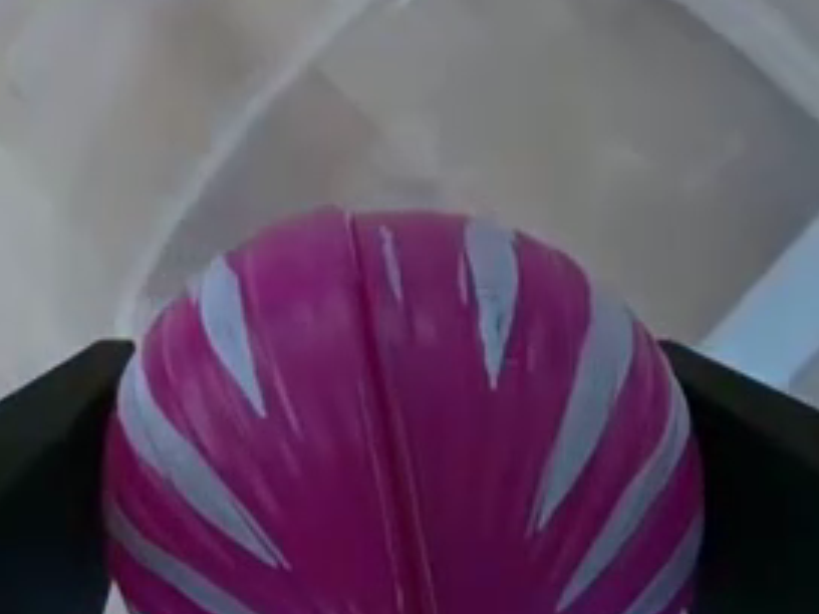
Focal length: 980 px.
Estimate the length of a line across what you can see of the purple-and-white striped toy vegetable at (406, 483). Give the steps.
Physical size: about 5.0 cm
Edge pixels: (106, 483), (700, 483)
Apparent size = 700 - 106 = 594 px
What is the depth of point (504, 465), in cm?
7.3
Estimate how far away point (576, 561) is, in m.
0.07
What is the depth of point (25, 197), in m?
0.15
